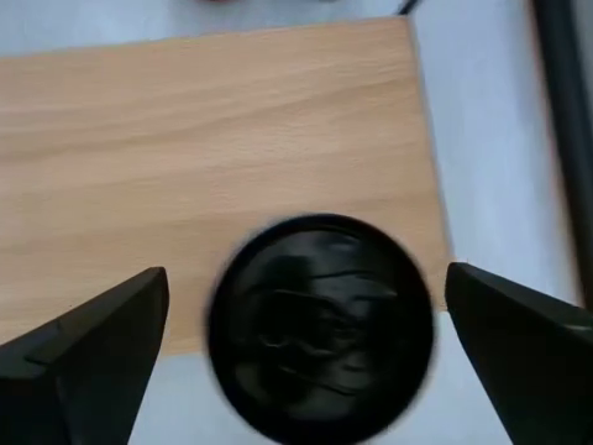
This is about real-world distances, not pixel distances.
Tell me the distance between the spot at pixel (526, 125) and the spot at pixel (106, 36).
33.3cm
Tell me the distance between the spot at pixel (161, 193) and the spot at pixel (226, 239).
4.9cm
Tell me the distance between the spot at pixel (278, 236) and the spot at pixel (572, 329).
5.9cm
